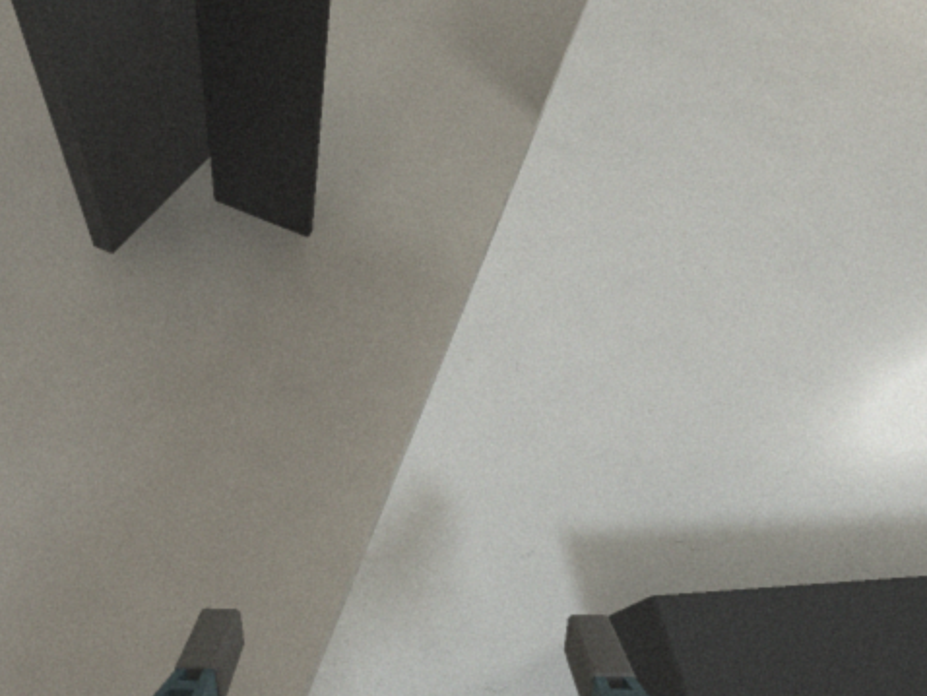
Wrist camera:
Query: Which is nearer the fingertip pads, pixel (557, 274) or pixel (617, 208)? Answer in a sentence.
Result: Out of pixel (557, 274) and pixel (617, 208), the TCP is closer to pixel (557, 274).
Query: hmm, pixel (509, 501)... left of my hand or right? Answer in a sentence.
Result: To center on pixel (509, 501), the arm must translate right.
